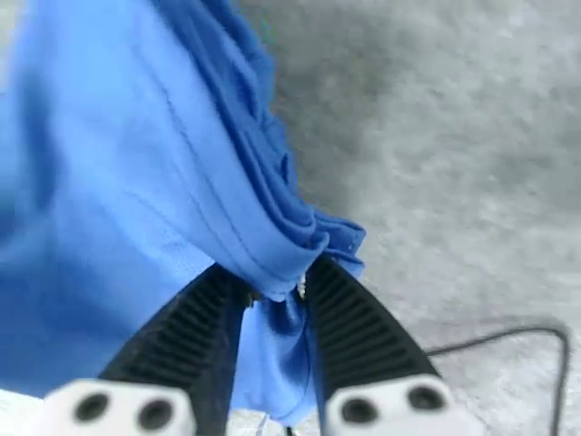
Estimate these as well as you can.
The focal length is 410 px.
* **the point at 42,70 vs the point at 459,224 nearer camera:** the point at 42,70
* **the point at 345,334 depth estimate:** 95 mm
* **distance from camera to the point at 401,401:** 75 mm
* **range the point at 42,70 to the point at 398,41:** 130 mm
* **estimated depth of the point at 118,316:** 182 mm
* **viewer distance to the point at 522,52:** 141 mm
